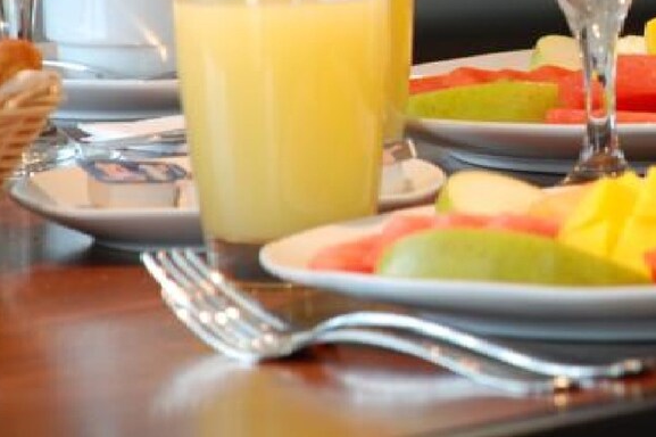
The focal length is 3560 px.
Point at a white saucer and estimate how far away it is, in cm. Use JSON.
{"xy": [166, 222], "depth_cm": 121.1}
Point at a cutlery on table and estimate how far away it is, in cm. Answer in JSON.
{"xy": [373, 330], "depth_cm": 109.5}
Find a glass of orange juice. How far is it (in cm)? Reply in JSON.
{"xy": [280, 87], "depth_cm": 115.5}
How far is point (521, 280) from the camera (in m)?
1.080
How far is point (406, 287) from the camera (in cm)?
107.7
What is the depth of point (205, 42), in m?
1.153
